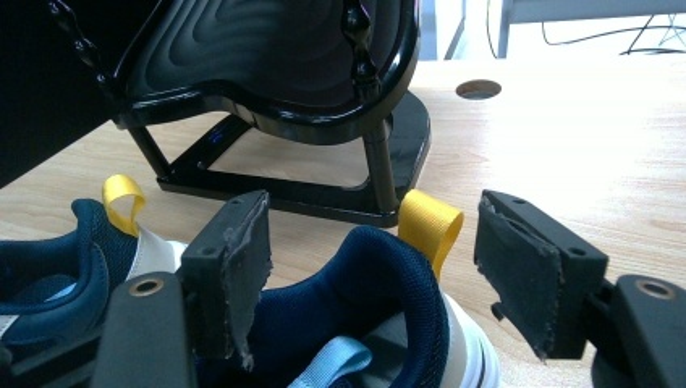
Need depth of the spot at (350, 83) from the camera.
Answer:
The camera is 22.0 centimetres from the spot at (350, 83).
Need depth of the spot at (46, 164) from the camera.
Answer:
The camera is 48.6 centimetres from the spot at (46, 164).
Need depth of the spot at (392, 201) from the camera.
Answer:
The camera is 26.4 centimetres from the spot at (392, 201).
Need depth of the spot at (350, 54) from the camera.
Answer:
The camera is 23.5 centimetres from the spot at (350, 54).
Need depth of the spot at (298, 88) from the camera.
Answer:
The camera is 23.5 centimetres from the spot at (298, 88).
